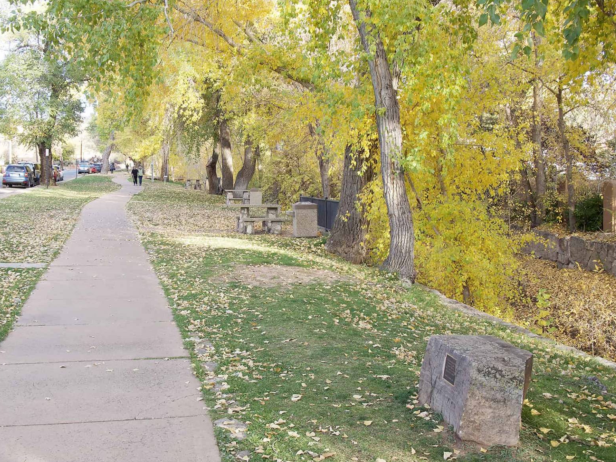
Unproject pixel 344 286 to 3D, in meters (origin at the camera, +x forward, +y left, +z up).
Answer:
(10.36, -0.61, -0.93)

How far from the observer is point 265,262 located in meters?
12.0

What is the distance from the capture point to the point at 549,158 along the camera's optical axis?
73.0 feet

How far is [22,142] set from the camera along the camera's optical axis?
120 ft

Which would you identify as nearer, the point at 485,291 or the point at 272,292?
the point at 272,292

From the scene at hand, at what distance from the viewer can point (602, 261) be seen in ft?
59.2

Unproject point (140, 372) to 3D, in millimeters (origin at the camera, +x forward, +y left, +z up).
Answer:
(5744, 1586, -1341)

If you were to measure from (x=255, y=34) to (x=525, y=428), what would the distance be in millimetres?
14203

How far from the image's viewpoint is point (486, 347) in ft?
15.3

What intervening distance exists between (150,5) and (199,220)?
13332 millimetres

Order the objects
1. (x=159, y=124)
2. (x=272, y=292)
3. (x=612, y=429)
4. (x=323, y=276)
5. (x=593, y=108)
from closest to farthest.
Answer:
(x=612, y=429)
(x=272, y=292)
(x=323, y=276)
(x=593, y=108)
(x=159, y=124)

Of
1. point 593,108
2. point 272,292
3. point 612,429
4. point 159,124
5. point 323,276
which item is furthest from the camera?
point 159,124

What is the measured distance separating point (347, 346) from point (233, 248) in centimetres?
755

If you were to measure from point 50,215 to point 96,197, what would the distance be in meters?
12.0

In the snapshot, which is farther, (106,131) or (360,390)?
(106,131)

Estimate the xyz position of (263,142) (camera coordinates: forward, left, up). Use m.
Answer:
(23.66, 1.72, 3.43)

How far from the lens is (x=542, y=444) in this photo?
173 inches

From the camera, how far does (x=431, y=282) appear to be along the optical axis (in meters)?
12.8

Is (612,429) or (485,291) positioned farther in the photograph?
(485,291)

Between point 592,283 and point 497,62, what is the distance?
663 cm

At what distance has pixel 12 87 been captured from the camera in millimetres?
33178

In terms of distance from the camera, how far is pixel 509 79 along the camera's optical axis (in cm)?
1503

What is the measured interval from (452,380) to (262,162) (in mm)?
27834
